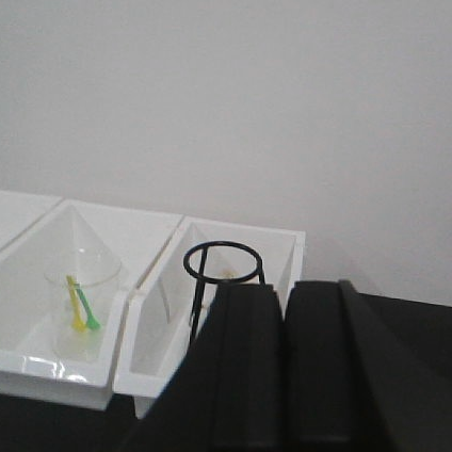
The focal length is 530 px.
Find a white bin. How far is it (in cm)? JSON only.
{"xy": [1, 335], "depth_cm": 54.7}
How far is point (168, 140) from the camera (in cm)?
70.7
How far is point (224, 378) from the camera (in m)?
0.082
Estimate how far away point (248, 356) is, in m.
0.087
